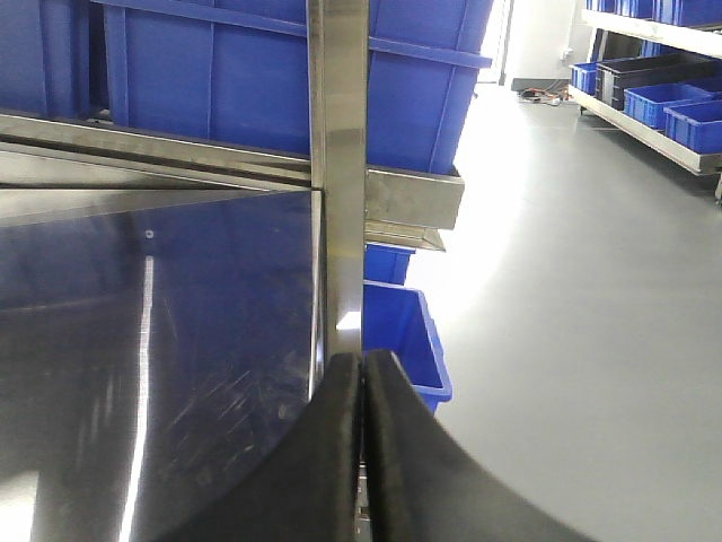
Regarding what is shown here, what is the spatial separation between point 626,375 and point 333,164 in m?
1.30

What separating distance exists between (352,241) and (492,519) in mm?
623

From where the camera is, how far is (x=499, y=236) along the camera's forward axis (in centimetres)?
240.1

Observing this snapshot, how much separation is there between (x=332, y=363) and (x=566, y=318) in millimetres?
1865

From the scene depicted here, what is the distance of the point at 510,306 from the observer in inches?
74.83

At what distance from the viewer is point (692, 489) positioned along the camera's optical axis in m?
1.23

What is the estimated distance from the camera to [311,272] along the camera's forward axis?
1.586 ft

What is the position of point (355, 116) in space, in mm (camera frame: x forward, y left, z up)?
(614, 4, 147)

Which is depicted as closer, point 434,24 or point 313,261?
point 313,261

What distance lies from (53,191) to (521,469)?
111.4 cm

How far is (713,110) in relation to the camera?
2.94m

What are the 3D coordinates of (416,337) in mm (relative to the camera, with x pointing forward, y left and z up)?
(1212, -125, -186)

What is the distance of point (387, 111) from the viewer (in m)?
0.71

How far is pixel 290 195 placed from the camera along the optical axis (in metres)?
0.64

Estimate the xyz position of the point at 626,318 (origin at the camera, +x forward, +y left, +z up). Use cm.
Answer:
(184.1, -87.3, -22.1)

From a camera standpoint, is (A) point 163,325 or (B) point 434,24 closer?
(A) point 163,325

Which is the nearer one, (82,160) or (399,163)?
(82,160)

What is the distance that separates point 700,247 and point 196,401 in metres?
2.48

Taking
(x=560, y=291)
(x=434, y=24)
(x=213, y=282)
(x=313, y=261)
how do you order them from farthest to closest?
(x=560, y=291), (x=434, y=24), (x=313, y=261), (x=213, y=282)

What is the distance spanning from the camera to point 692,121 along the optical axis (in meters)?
2.79

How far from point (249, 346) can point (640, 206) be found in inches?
108.41

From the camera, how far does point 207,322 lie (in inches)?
16.14

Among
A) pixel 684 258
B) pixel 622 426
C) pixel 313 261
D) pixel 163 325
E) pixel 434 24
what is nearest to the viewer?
pixel 163 325
